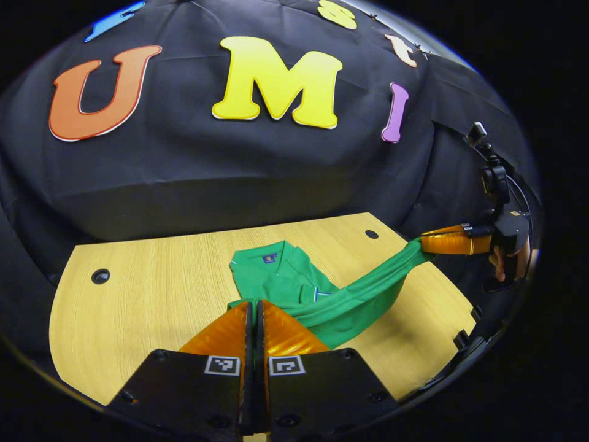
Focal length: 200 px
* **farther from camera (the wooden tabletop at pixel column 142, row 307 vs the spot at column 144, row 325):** The wooden tabletop at pixel column 142, row 307.
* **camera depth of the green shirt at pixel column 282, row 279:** 41 centimeters.
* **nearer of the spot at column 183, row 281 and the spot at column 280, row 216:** The spot at column 183, row 281.
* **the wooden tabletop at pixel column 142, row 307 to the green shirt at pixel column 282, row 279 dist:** 30 centimeters.
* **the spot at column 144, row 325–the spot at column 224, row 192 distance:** 39 centimeters.
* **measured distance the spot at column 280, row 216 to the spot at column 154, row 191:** 37 centimeters.
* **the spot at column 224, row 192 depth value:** 46 centimeters.
